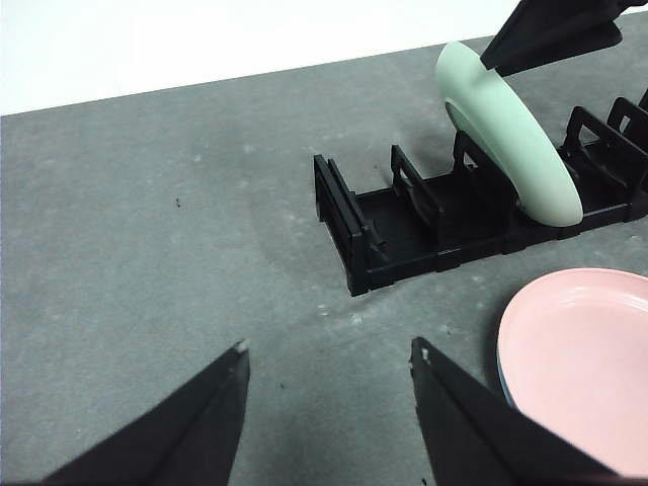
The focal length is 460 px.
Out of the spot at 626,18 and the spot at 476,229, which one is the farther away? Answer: The spot at 626,18
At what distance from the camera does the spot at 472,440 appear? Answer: 81 mm
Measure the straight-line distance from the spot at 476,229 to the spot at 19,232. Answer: 480 mm
